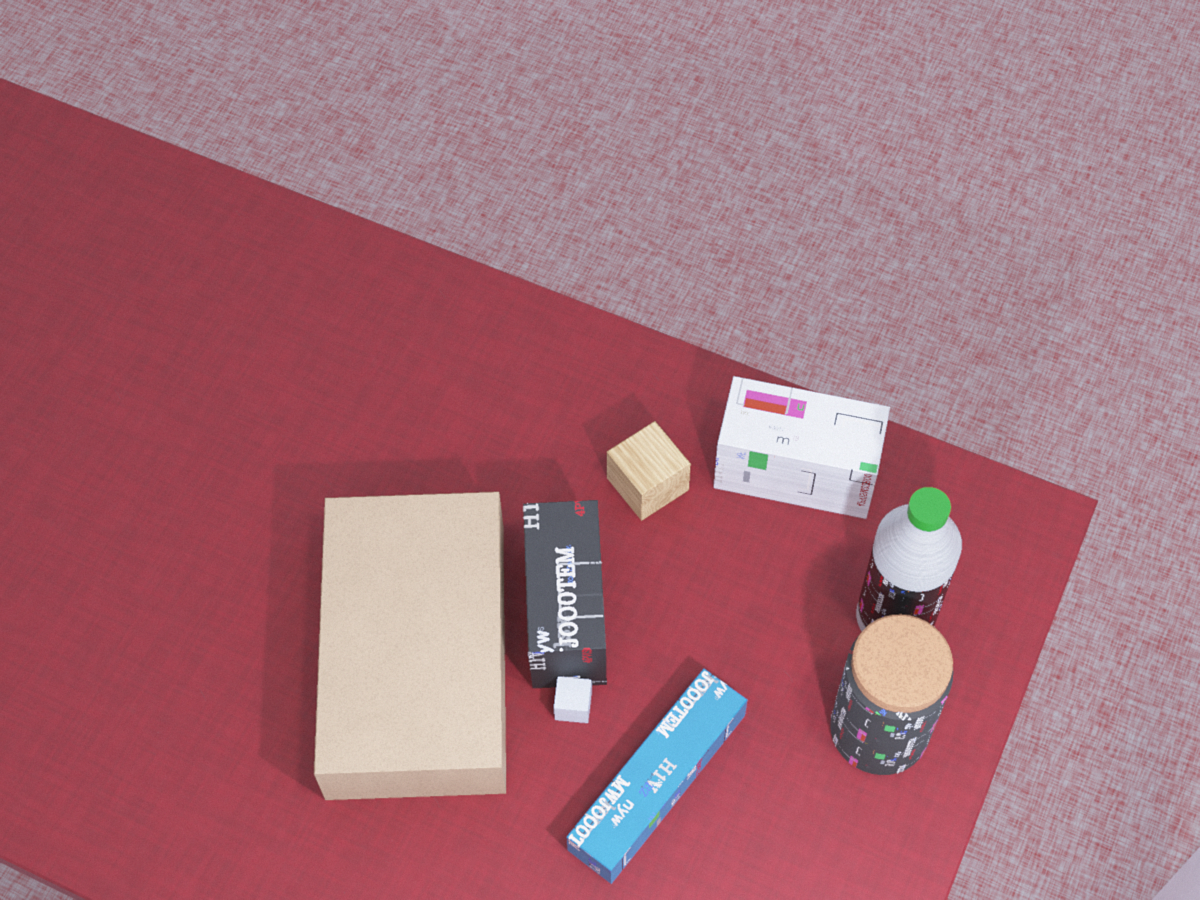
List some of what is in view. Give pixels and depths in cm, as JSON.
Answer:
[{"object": "box", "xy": [656, 776], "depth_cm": 145.7}]

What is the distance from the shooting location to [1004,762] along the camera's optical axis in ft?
8.012

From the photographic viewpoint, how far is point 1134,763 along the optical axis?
2439 mm

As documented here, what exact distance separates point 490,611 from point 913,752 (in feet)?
1.130

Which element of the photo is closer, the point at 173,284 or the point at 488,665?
the point at 488,665

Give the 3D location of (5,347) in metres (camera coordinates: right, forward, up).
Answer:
(-0.529, 1.691, 0.091)

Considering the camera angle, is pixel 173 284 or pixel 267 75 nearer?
pixel 173 284

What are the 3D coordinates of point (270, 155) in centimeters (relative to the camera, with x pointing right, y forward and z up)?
(-50.6, 291.8, 45.2)

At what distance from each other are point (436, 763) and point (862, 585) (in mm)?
370

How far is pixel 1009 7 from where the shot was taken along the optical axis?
304.2cm

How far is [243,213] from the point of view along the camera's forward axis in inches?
69.21

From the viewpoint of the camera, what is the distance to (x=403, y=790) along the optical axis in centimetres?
147.4

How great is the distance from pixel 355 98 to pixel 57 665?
5.244 ft

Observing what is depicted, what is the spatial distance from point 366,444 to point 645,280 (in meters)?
1.217

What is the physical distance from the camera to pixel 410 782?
1458 millimetres

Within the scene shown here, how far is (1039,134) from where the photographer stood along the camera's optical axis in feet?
9.583

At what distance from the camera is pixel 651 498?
1578mm

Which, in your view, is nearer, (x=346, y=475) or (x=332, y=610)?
(x=332, y=610)
